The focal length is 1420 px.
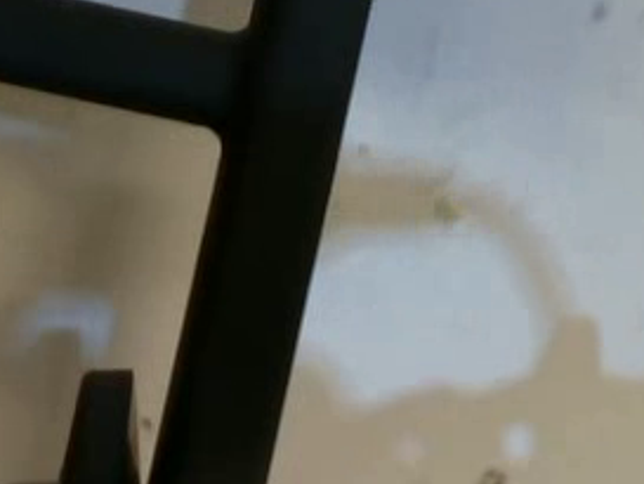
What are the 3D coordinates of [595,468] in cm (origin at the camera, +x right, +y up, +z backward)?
(4.9, -4.1, -27.0)

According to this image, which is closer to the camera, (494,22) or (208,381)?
(208,381)

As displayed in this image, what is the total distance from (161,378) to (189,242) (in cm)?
2.5

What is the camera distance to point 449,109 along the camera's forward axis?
264mm

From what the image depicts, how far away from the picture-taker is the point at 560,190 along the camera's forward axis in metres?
0.268

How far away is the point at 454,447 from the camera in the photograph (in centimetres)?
26.6

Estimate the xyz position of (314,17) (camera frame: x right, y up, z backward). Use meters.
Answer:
(-0.001, 0.027, -0.173)

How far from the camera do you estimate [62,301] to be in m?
0.255

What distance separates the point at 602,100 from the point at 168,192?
0.268 ft

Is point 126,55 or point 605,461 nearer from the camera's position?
point 126,55

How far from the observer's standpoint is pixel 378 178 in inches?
10.34

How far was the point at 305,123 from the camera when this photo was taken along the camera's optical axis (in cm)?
17.2

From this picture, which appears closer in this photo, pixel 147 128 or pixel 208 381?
pixel 208 381

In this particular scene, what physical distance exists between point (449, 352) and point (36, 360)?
7.5 cm

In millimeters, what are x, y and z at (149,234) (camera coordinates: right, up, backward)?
(-31, 1, -257)

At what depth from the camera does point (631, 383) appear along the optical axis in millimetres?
270

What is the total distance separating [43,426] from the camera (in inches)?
10.03

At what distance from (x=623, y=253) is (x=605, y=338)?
0.63 inches

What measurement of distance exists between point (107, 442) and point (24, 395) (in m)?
0.106

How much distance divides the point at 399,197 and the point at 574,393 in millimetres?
48

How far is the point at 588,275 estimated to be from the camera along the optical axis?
26.9 cm
